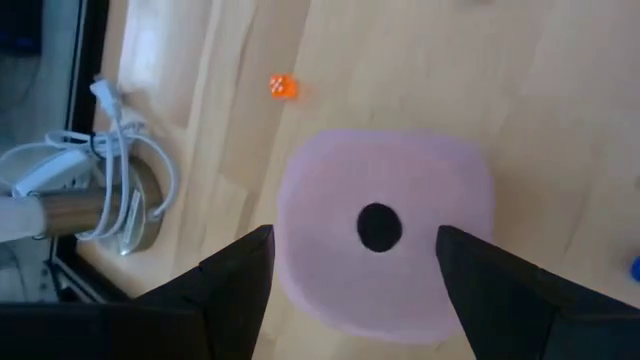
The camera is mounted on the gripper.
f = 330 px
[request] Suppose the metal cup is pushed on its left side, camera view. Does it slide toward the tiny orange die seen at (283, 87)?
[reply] yes
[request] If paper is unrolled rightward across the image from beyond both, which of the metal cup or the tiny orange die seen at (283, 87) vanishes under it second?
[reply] the tiny orange die
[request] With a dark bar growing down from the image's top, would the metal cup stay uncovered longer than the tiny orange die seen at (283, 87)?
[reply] yes
